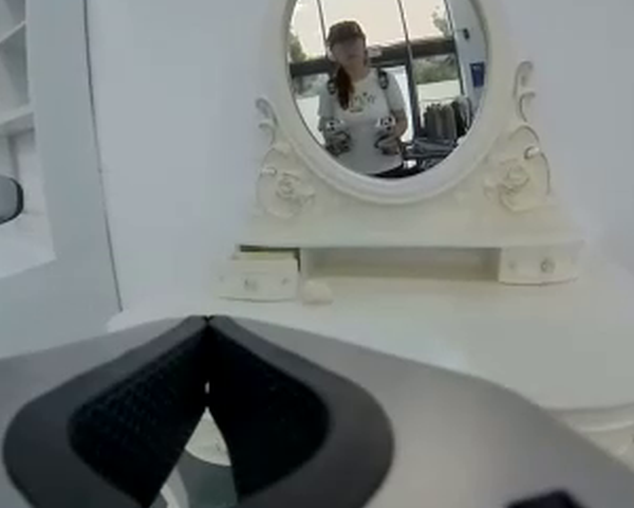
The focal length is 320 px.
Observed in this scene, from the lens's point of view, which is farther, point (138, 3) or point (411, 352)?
point (138, 3)

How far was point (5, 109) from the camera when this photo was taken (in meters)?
0.713

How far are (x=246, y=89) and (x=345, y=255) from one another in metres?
0.483

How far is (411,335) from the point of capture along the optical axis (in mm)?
541

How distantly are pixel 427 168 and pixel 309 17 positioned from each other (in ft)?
1.465

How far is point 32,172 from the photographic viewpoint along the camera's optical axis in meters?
1.075

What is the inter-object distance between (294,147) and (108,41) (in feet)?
2.608

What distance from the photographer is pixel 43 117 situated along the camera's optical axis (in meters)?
0.691

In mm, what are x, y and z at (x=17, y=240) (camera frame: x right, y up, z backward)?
(-1182, -26, -948)

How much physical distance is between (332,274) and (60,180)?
895 millimetres

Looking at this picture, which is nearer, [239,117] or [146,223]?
[239,117]

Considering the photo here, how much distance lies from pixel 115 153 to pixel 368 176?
0.848m

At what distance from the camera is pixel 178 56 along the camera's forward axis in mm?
744

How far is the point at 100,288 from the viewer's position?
1045 mm

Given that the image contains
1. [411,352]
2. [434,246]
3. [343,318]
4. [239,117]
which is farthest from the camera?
[239,117]

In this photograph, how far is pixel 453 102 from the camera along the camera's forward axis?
2.200 ft

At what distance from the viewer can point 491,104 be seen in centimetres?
61.4

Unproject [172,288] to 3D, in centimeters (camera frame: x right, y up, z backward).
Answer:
(-48.5, -14.0, -105.4)

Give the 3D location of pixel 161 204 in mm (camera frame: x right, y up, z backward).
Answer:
(-494, 144, -945)

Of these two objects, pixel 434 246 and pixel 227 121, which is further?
pixel 227 121

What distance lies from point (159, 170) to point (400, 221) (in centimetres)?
71.6

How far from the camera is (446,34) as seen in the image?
0.617 meters

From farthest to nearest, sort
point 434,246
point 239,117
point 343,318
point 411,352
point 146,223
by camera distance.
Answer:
point 146,223
point 239,117
point 434,246
point 343,318
point 411,352
